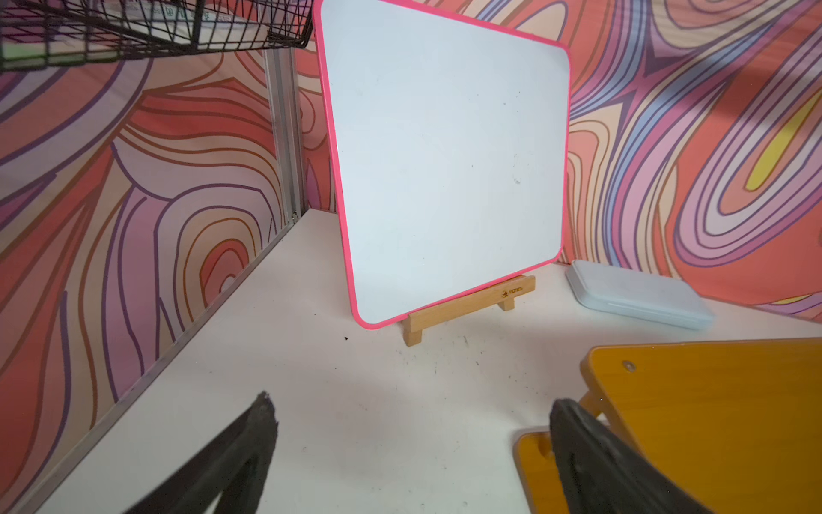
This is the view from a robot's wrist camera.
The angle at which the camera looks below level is 38 degrees.
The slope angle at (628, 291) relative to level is 1 degree.
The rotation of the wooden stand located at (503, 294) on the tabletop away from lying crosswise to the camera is 24 degrees.
